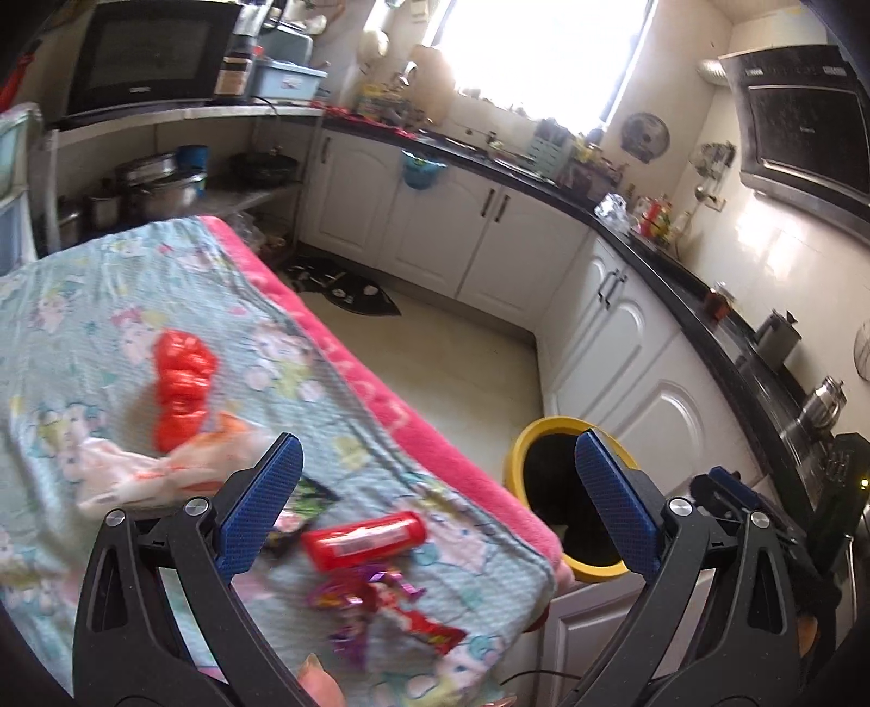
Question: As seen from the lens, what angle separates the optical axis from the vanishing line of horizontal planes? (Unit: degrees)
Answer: 36°

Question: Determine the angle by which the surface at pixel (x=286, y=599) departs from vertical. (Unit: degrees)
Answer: 90°

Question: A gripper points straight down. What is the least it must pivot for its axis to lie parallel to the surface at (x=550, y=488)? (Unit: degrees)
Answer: 11°

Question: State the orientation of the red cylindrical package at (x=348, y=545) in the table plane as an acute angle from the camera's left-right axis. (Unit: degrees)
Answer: 28°

